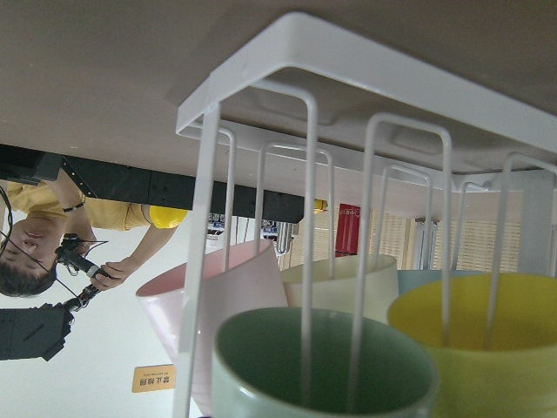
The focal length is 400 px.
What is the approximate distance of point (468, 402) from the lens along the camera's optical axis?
0.14 meters

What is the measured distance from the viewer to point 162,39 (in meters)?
0.13

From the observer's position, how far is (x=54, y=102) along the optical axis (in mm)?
235

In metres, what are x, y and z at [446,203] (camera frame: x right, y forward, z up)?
(0.071, 0.172, 0.003)

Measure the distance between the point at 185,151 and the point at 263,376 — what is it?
242mm

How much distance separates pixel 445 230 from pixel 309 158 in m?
0.07

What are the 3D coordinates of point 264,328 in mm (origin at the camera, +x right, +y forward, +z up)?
(-6, 165, -48)

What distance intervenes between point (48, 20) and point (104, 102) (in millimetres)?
96

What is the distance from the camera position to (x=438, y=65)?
0.422 feet

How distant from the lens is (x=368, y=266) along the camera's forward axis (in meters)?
0.25

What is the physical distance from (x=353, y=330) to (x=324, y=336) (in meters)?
0.02

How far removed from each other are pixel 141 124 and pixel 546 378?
0.827 ft

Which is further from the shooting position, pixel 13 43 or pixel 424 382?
pixel 13 43

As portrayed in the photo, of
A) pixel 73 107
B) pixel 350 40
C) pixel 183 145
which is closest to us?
pixel 350 40

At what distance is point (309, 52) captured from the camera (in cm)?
10.7

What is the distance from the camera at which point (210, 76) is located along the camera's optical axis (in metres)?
0.16

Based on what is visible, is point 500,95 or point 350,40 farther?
point 500,95

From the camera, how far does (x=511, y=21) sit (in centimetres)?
9.9

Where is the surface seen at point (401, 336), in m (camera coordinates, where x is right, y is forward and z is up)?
(0.045, 0.149, -0.046)

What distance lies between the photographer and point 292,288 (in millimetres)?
218

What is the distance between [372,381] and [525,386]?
52 mm

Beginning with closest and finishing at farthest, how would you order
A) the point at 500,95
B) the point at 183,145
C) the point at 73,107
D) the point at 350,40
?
the point at 350,40 → the point at 500,95 → the point at 73,107 → the point at 183,145

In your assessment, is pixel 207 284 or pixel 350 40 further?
pixel 207 284
